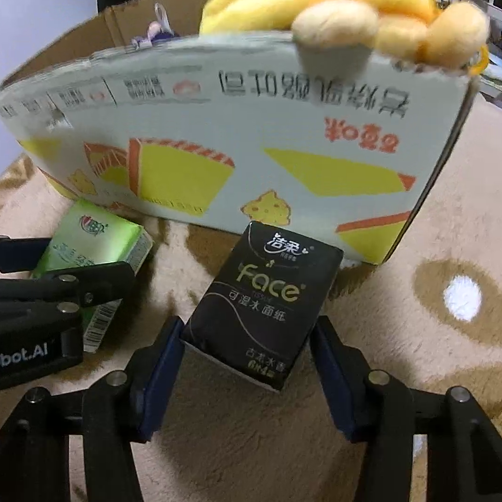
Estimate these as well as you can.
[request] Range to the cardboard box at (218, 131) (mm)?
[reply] The cardboard box at (218, 131) sits about 92 millimetres away.
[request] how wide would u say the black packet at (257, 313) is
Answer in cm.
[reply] Probably around 4.1 centimetres.
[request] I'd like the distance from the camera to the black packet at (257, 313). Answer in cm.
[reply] Maybe 10.4 centimetres.
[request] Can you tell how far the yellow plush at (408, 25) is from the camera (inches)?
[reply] Around 1.8 inches.
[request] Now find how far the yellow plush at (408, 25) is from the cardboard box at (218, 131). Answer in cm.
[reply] Straight line: 6.8 centimetres.
